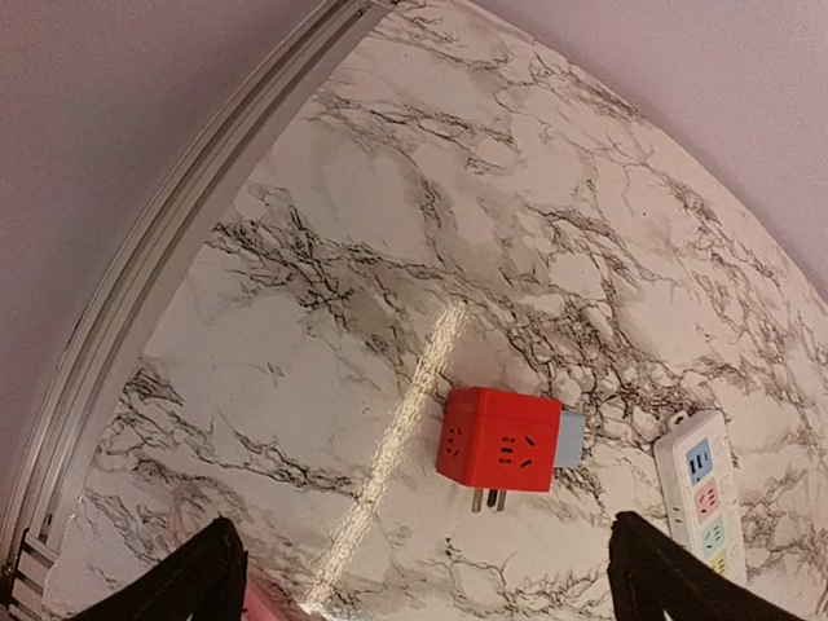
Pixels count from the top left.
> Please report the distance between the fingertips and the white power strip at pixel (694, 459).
About 33.6 cm.
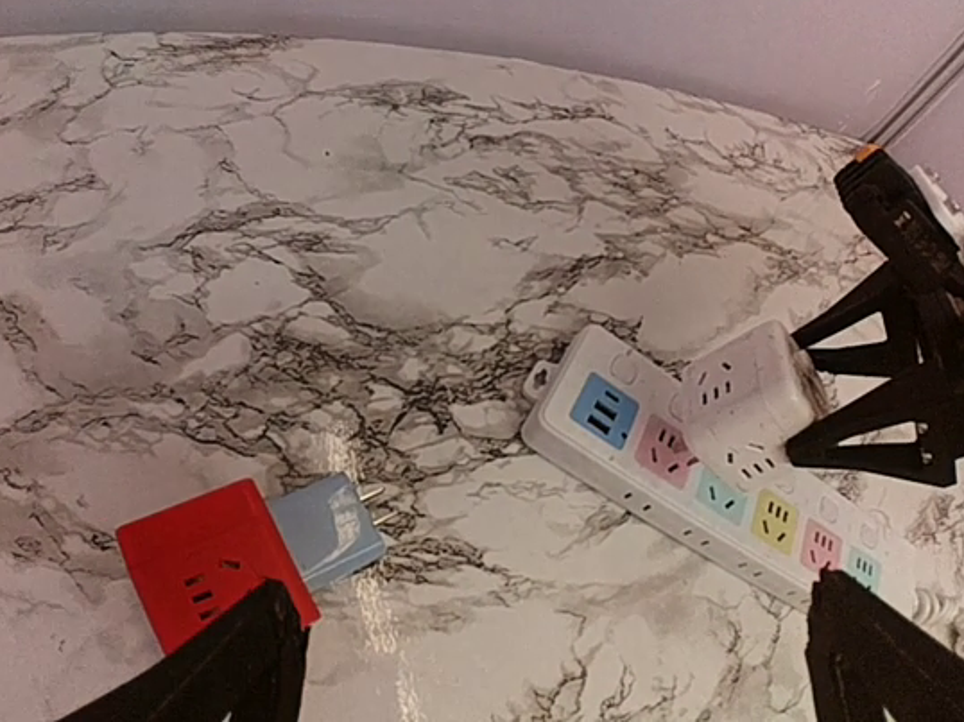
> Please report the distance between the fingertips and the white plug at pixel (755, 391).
About 18.9 cm.
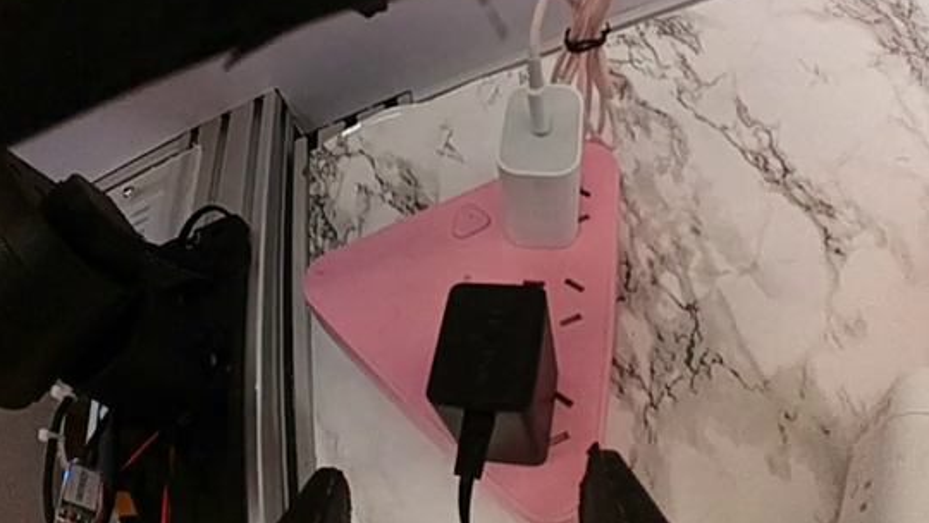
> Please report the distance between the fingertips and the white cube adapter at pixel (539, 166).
About 11.4 cm.
